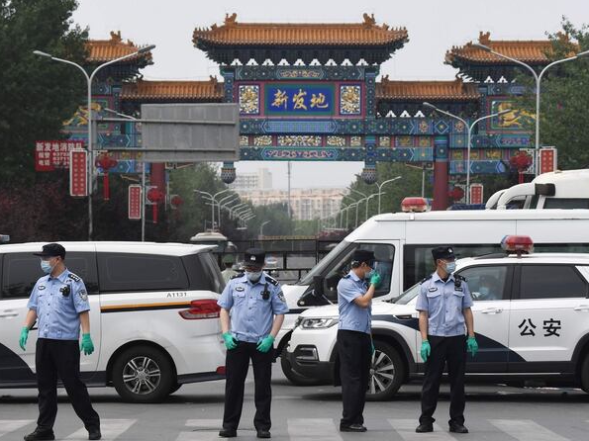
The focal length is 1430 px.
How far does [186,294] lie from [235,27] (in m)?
54.7

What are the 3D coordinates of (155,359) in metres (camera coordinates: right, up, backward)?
(-1.55, -1.56, -15.95)

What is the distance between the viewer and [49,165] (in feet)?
186

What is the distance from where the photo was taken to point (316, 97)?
217ft

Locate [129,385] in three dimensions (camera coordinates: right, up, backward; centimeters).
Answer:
(-186, -185, -1603)

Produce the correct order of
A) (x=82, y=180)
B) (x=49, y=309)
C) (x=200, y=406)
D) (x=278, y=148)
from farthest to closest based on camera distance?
(x=278, y=148)
(x=82, y=180)
(x=200, y=406)
(x=49, y=309)

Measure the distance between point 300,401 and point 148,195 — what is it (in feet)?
173

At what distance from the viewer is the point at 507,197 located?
1027 inches

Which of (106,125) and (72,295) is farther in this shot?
(106,125)

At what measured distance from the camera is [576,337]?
1606cm

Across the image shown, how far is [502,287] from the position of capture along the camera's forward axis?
53.2 feet

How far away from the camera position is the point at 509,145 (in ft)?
224

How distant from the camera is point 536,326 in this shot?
16028 millimetres

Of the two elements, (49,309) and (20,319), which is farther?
(20,319)

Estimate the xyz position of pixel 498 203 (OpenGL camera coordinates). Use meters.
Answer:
(3.83, 0.33, -26.81)

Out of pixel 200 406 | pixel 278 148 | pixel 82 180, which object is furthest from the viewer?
pixel 278 148

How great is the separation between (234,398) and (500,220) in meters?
8.97

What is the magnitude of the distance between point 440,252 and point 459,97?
2255 inches

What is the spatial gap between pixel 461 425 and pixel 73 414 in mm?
4283

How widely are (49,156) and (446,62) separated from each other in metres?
23.4

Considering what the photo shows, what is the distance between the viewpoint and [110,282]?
16002mm

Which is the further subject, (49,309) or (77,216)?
(77,216)

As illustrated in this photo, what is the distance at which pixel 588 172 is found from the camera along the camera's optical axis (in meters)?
24.7
